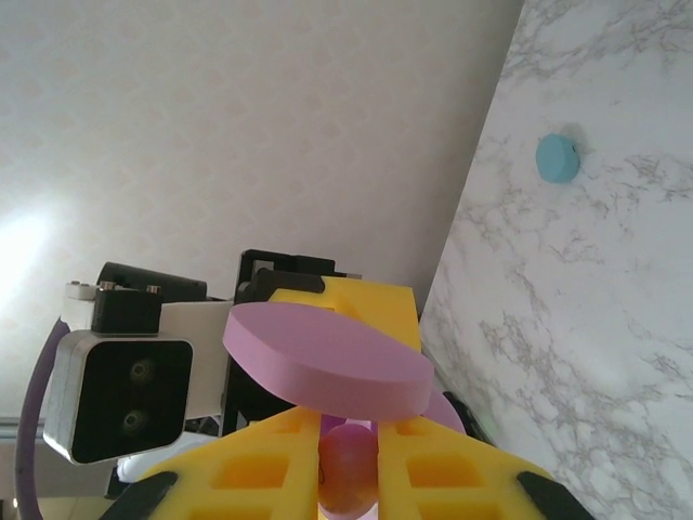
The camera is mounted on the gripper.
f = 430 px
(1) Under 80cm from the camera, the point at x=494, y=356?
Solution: Yes.
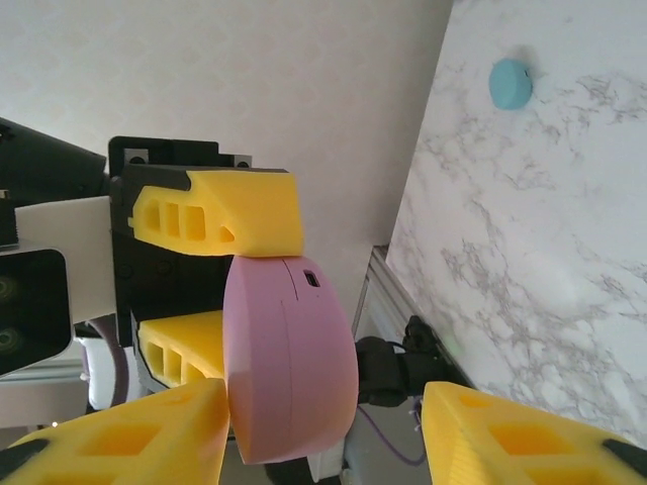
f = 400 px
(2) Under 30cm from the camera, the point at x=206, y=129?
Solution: No.
